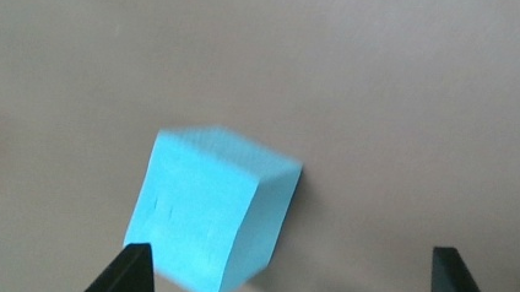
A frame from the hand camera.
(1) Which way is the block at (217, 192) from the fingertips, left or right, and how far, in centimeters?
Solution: 4.2 centimeters to the left.
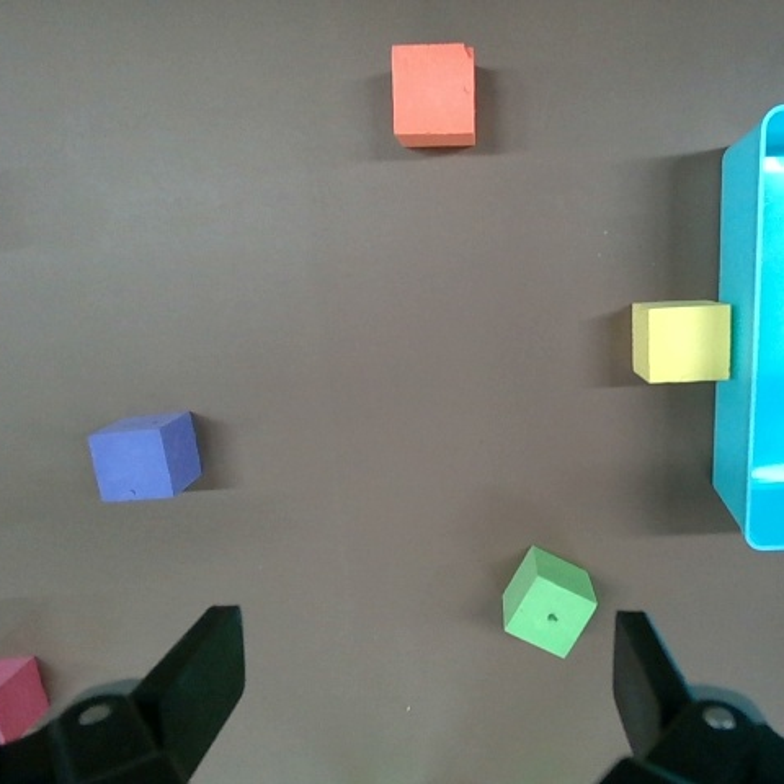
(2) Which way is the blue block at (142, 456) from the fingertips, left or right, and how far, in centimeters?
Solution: 26.3 centimeters to the left.
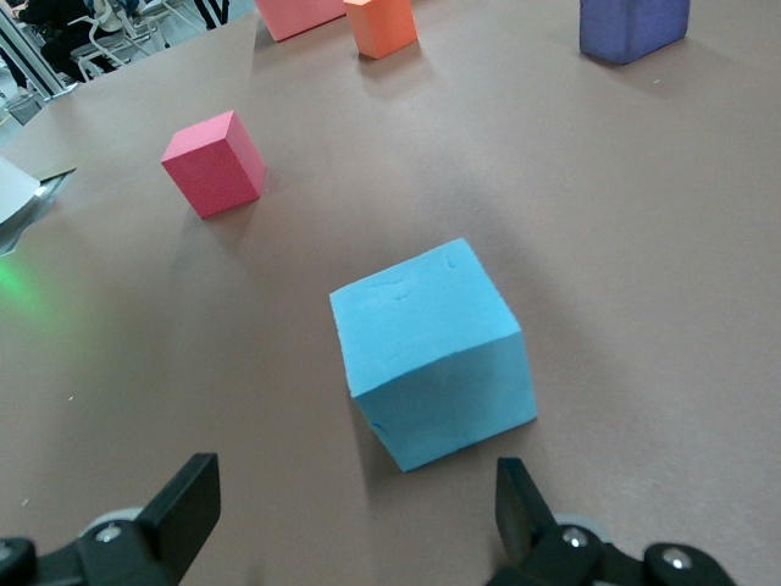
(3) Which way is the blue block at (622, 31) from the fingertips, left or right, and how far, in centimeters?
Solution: 19.3 centimeters to the right.
